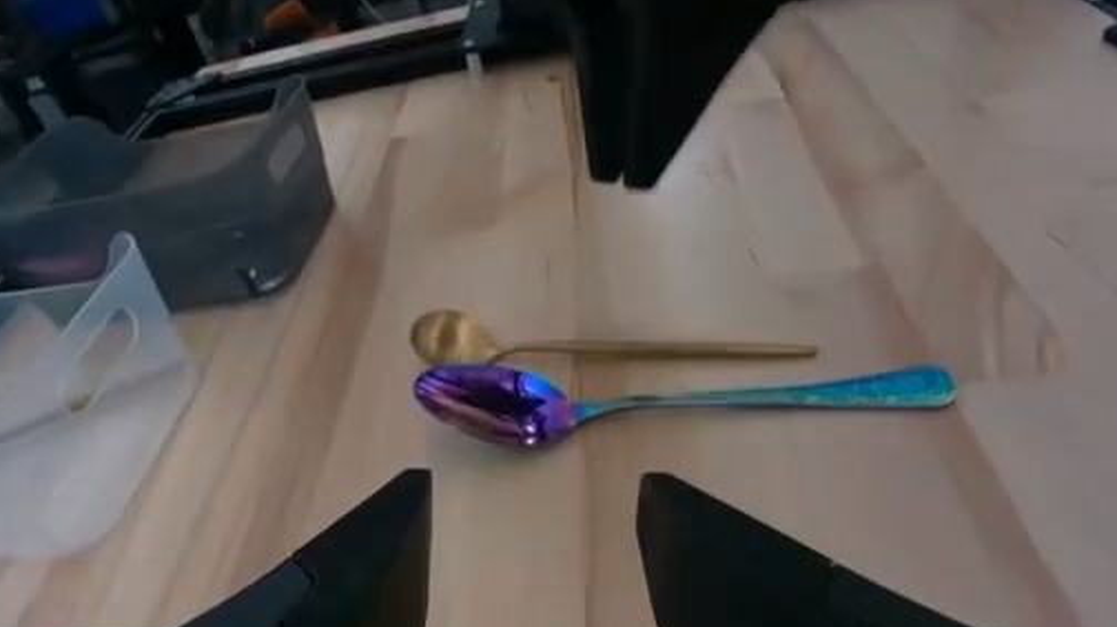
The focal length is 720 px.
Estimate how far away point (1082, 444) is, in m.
0.241
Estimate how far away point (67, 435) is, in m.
0.331
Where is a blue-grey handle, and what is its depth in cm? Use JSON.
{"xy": [914, 388], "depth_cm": 26.9}
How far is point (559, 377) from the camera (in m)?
0.322
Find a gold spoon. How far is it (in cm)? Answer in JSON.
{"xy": [451, 340], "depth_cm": 33.2}
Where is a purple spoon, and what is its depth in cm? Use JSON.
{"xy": [490, 399], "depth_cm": 28.7}
